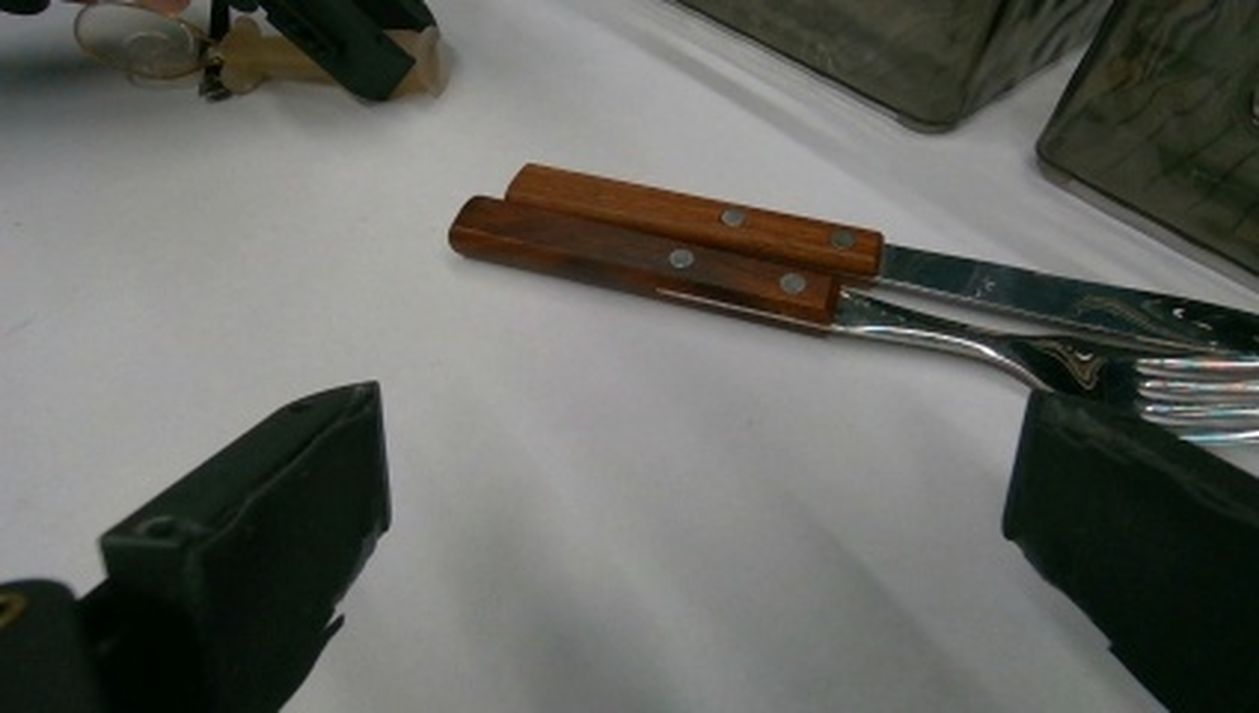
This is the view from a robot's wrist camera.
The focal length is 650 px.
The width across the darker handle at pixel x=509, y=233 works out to 1.4cm.
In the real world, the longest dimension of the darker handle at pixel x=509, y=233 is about 9.4cm.
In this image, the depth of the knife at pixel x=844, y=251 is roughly 15.1cm.
